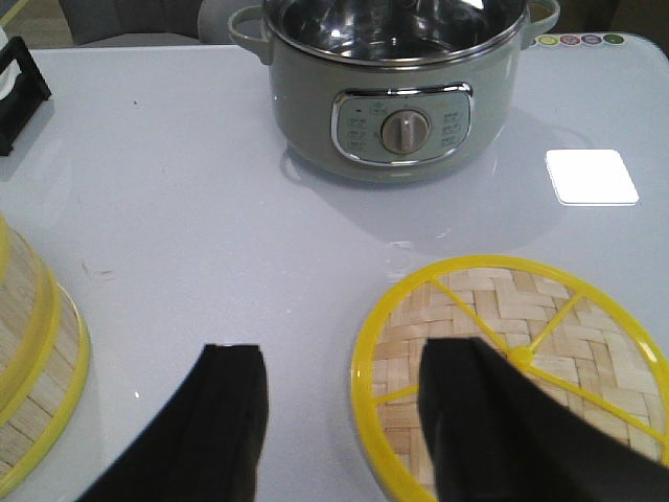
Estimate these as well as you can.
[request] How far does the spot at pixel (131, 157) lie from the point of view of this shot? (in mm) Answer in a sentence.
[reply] The z-distance from the camera to the spot at pixel (131, 157) is 565mm.
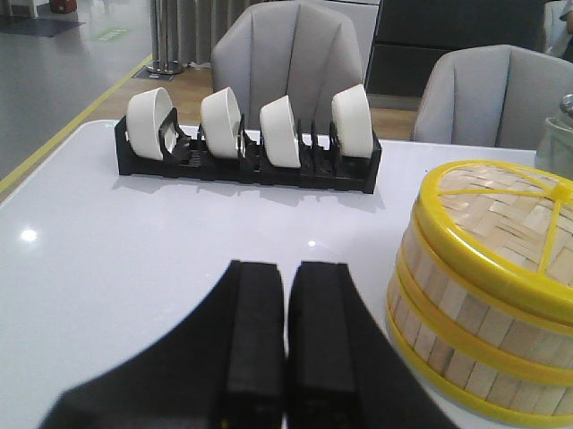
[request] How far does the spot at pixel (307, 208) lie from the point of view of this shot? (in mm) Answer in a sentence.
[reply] The z-distance from the camera to the spot at pixel (307, 208) is 652mm.
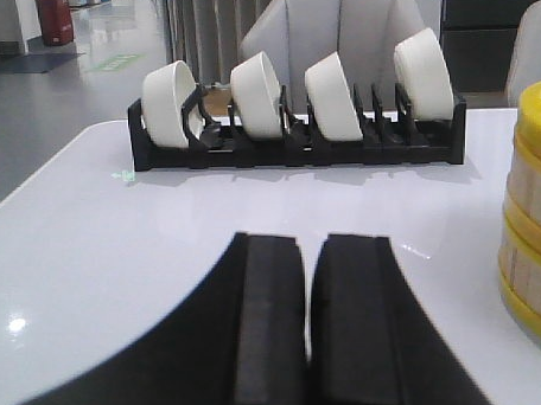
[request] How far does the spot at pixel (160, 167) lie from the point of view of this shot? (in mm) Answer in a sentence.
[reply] The z-distance from the camera to the spot at pixel (160, 167) is 728mm.
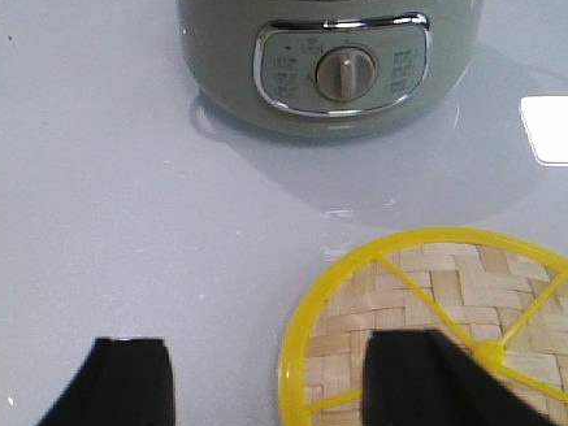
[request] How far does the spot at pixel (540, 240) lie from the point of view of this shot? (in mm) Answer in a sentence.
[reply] The z-distance from the camera to the spot at pixel (540, 240) is 453mm.
